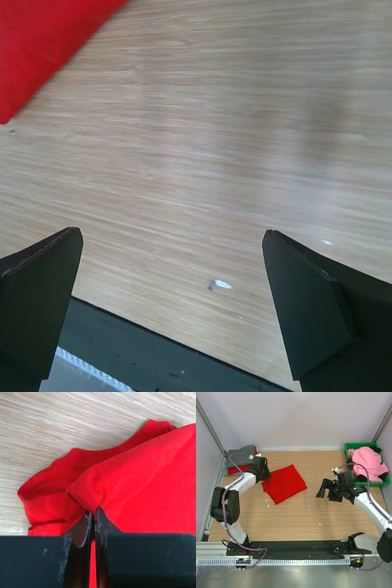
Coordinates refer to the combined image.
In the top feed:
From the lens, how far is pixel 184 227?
29.9 cm

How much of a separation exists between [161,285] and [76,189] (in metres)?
0.141

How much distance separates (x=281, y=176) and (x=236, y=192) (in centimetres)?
3.8

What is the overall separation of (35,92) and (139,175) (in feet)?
0.489

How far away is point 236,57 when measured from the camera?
0.758ft

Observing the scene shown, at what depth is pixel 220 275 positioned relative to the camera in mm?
299

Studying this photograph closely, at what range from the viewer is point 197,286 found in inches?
12.42

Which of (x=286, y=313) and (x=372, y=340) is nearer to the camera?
(x=372, y=340)

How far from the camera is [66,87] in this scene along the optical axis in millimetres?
310

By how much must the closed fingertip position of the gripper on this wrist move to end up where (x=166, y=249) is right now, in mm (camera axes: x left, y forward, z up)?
(18, 169, -35)

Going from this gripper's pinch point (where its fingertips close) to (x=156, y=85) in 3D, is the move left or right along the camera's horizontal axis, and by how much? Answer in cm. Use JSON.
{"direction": "left", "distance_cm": 2.1}

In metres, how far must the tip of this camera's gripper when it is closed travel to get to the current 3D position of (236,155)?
0.125

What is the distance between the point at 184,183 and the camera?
28.4 cm

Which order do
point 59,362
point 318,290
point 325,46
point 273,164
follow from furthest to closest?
point 59,362
point 273,164
point 325,46
point 318,290

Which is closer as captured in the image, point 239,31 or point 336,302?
point 336,302

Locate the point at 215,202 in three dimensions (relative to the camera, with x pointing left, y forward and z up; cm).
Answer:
(-1.6, 27.7, -0.6)

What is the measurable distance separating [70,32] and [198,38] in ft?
0.395

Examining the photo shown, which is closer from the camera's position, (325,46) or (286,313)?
(286,313)

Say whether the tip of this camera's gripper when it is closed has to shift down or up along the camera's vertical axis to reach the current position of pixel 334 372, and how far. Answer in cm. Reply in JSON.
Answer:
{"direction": "down", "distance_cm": 2.9}

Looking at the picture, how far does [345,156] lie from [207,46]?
126mm

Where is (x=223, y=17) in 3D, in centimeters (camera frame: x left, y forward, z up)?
(-1.9, 22.6, 12.6)

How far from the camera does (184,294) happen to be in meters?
0.327

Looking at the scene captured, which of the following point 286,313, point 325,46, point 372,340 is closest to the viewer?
point 372,340

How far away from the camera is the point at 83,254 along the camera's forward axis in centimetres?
37.9

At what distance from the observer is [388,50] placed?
0.634ft

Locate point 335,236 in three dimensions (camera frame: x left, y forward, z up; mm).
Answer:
(-102, 241, -30)

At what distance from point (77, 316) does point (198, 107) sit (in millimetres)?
331
